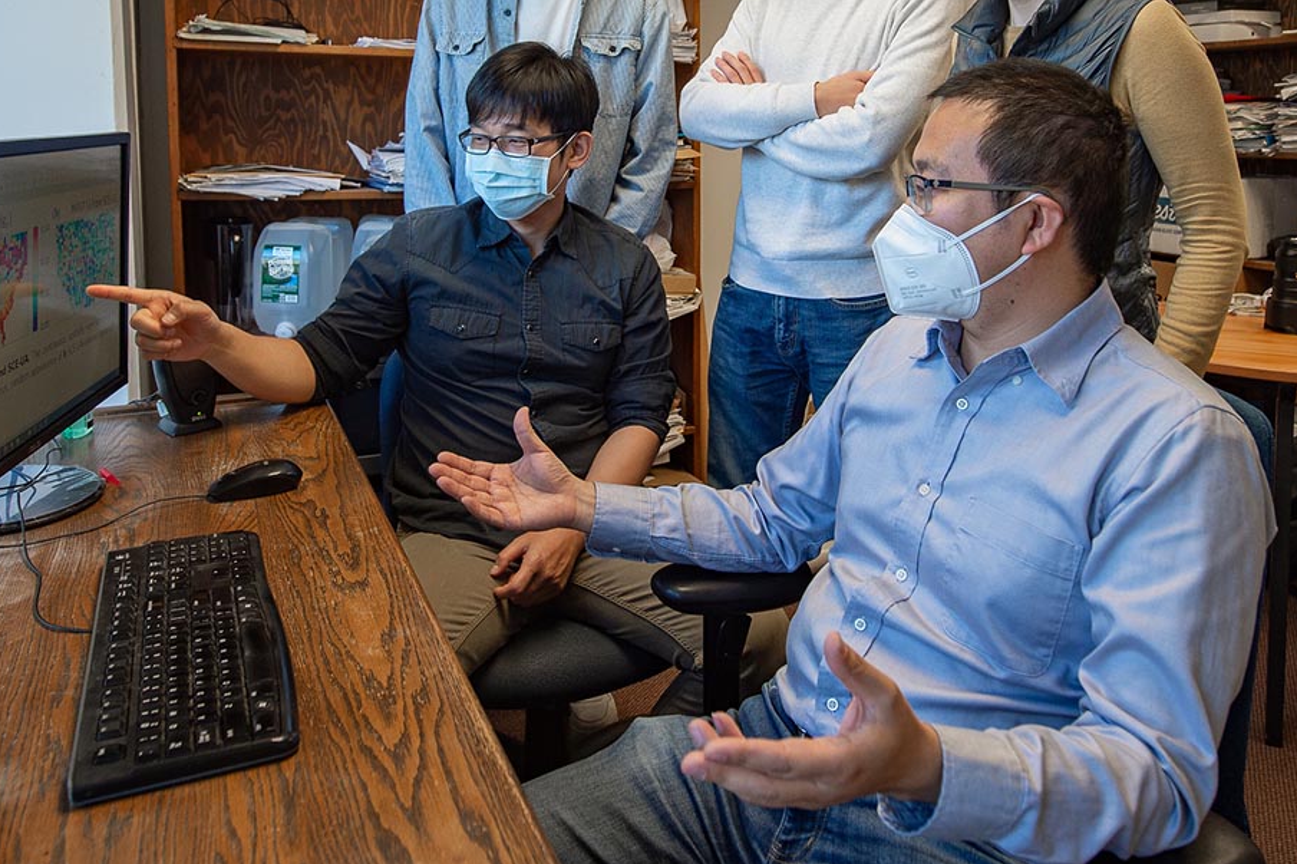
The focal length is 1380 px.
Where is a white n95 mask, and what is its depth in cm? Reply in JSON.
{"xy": [933, 266], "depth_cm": 135.4}
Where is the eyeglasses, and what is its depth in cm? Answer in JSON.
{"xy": [934, 185], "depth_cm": 136.9}
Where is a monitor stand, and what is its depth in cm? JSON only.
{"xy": [25, 495], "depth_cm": 150.1}
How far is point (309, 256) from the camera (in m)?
3.170
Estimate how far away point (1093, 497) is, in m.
1.189
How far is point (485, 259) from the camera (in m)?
1.904
